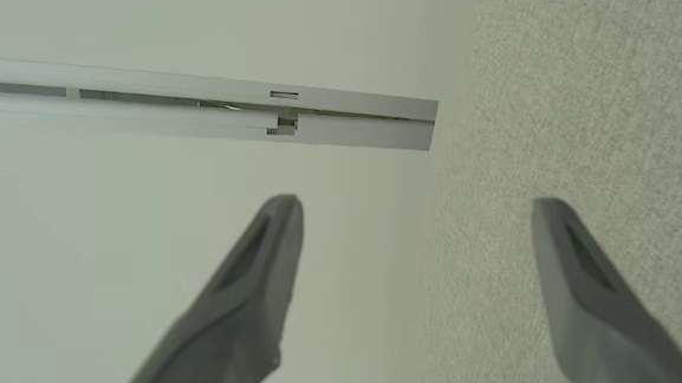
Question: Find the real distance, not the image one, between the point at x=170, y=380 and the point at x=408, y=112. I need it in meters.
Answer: Best guess: 0.727 meters.

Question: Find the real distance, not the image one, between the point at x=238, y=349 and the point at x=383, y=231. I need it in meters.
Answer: Best guess: 0.792 meters.

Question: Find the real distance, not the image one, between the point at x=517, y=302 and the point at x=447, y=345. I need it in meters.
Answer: Best guess: 0.109 meters.

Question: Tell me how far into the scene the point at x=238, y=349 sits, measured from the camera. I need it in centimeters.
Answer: Somewhere near 8.2 centimeters.

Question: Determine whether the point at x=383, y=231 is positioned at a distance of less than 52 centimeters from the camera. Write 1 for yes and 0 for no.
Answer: 0

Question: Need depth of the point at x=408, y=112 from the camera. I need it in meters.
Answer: Its depth is about 0.780 meters.

